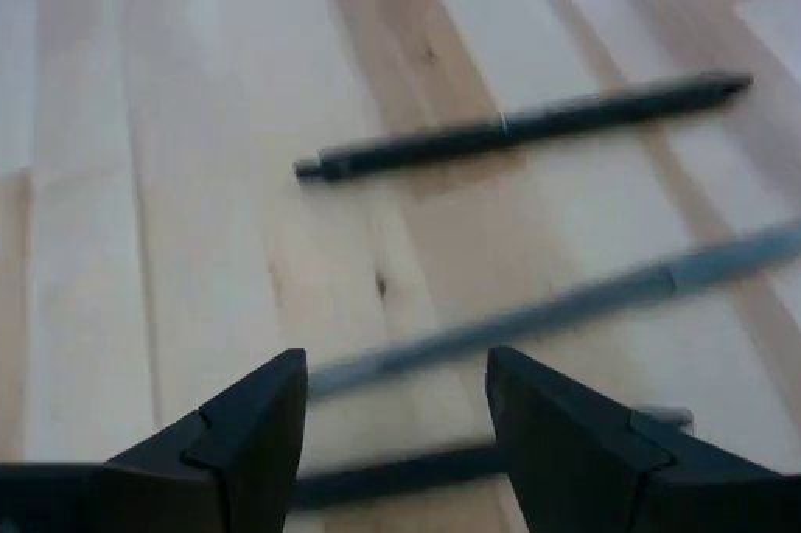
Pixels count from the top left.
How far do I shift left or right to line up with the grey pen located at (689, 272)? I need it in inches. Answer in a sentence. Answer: Centering the tool tip on the grey pen located at (689, 272) calls for a sideways translation of 3 inches right.
